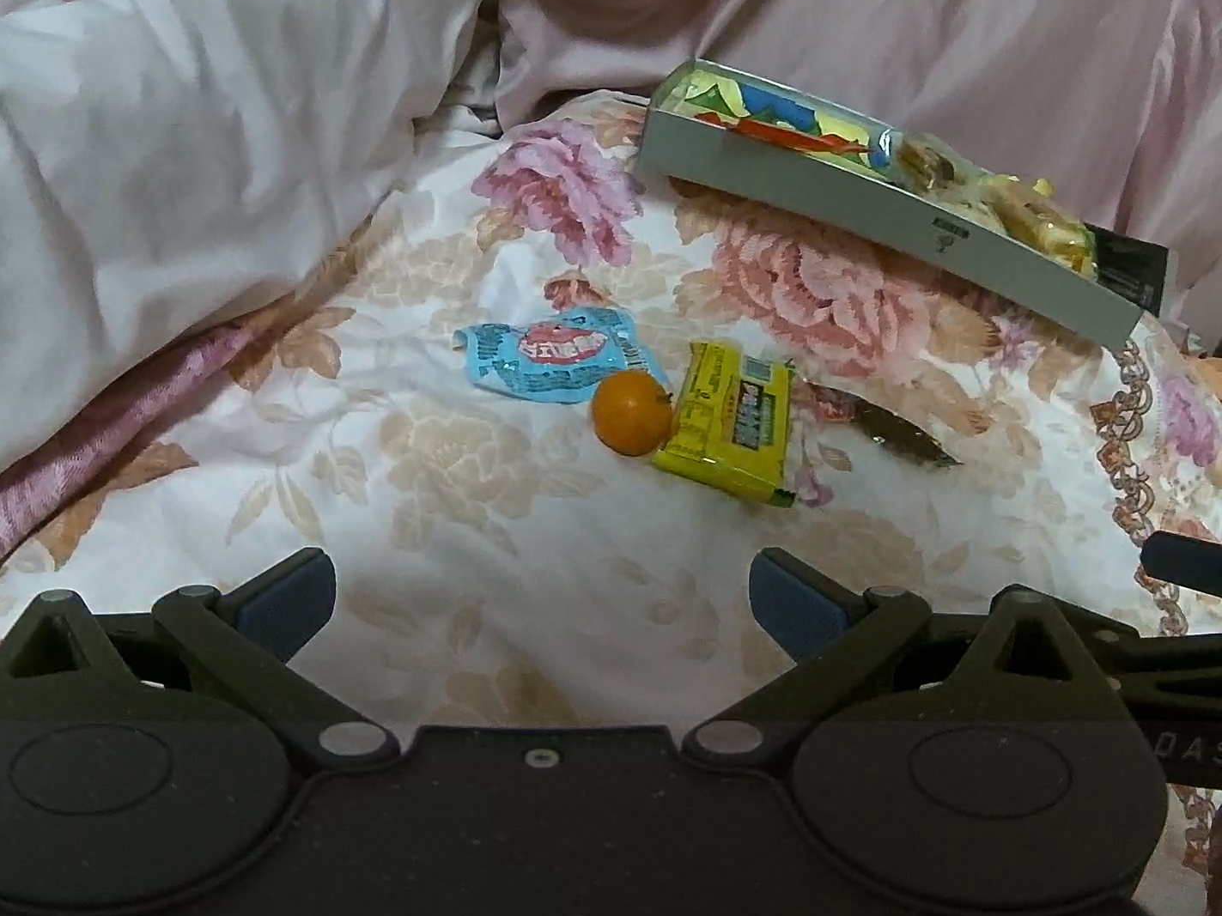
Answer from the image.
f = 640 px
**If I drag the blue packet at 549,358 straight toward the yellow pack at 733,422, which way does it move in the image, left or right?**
right

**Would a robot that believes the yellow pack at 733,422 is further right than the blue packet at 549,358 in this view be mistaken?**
no

